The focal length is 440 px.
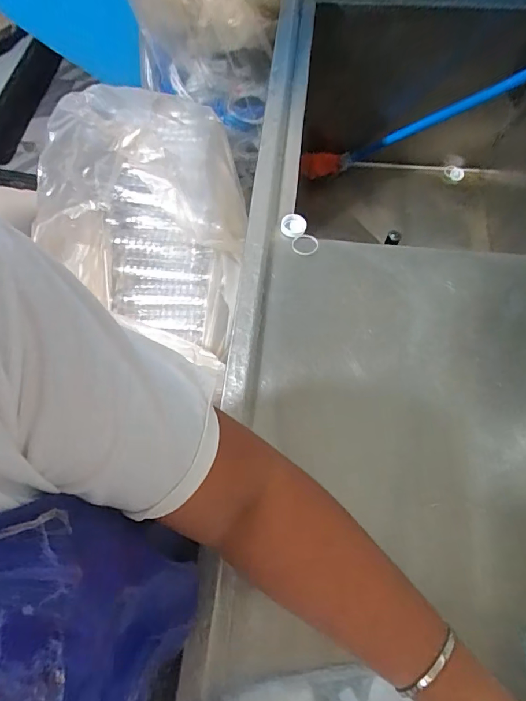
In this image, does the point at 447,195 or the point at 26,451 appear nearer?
the point at 26,451

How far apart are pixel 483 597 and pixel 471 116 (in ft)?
3.792

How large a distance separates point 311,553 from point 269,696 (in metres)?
0.175

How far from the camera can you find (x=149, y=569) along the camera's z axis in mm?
255

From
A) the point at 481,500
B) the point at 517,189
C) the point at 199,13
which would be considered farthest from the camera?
the point at 517,189

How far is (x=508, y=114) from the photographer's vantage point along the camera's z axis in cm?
110.9

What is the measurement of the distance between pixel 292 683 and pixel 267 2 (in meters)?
1.143

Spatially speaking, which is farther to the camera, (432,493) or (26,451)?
(432,493)

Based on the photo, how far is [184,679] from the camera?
36.8 centimetres

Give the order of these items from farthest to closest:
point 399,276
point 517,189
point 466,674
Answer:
point 517,189 → point 399,276 → point 466,674

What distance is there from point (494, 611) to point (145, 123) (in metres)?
0.878

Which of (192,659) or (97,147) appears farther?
(97,147)

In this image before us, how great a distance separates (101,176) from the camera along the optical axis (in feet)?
2.547

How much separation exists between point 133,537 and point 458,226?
1.101 m

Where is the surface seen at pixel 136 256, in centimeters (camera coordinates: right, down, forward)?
(-27.2, -20.3, 94.7)

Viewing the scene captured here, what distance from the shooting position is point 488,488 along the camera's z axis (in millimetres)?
449

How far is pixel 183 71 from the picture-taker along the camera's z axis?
102.9 cm

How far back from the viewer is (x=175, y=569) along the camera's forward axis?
0.292 m

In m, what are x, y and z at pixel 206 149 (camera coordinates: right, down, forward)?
(-0.107, -0.377, 0.829)

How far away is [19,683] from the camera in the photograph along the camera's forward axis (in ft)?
0.529

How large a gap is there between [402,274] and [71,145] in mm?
597

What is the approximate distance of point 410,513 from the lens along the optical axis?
0.452 m

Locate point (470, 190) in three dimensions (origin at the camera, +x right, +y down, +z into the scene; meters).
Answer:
(0.518, -0.399, 1.101)
